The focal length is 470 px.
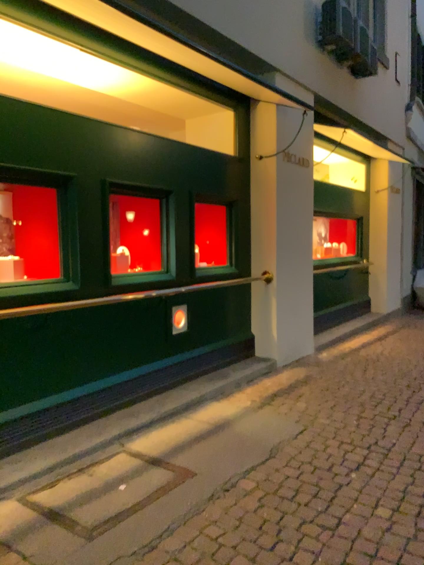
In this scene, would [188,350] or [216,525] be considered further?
[188,350]

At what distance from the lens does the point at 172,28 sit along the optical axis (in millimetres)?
2998

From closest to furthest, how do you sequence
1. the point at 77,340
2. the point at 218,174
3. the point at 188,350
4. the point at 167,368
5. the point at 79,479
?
the point at 79,479 → the point at 77,340 → the point at 167,368 → the point at 188,350 → the point at 218,174

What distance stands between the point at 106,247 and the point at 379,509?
239 cm

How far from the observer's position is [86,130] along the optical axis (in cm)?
329

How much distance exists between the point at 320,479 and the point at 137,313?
1.84 m

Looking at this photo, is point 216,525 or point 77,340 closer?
point 216,525

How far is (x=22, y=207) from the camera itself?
344 centimetres

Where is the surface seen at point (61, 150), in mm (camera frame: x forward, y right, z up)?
(3117, -984, 832)

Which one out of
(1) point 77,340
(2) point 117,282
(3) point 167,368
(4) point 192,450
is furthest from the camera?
(3) point 167,368

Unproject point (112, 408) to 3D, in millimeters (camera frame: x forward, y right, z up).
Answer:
(3480, -724, -972)

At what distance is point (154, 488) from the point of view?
8.27 feet

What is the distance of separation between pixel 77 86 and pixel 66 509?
329 cm

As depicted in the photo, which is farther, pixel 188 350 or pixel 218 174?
pixel 218 174

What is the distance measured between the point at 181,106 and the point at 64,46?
138 centimetres

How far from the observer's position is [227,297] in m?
4.85

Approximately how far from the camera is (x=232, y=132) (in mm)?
4824

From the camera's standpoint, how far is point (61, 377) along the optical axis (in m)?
3.19

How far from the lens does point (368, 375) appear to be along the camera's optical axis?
4762 millimetres

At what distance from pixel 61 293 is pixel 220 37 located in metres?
2.57

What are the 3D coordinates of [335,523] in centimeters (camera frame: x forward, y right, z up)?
(230, 60, -120)

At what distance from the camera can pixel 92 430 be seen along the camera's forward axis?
10.4 ft

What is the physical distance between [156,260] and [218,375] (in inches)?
50.2
